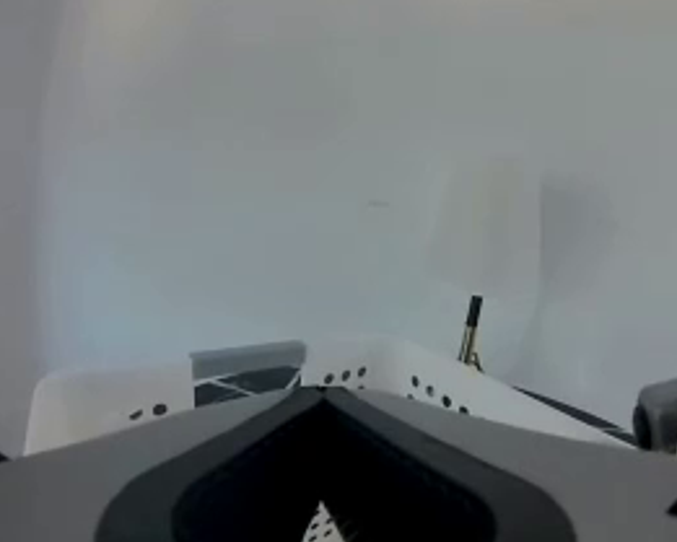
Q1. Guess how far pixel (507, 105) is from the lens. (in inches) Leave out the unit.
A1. 23.9

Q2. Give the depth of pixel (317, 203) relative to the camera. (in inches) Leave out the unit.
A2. 27.1

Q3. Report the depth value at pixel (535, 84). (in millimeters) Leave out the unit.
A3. 592

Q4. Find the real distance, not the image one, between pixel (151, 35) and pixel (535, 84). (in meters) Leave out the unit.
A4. 0.747

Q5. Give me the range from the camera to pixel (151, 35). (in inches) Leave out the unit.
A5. 25.4

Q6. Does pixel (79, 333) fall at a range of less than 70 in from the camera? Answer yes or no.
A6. yes

